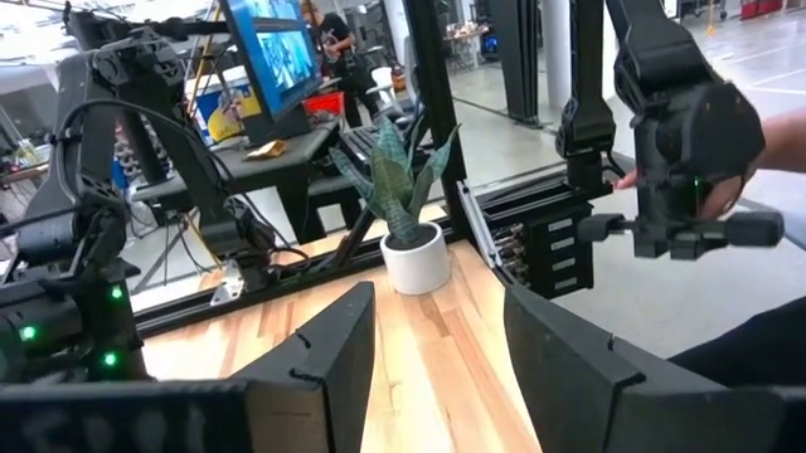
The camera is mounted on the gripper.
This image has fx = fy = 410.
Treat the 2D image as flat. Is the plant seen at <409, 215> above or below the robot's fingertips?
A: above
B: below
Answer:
A: above
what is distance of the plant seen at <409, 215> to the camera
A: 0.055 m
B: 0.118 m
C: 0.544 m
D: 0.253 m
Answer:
C: 0.544 m
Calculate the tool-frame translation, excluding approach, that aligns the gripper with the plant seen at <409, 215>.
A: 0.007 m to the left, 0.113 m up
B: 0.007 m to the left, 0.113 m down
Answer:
B: 0.007 m to the left, 0.113 m down
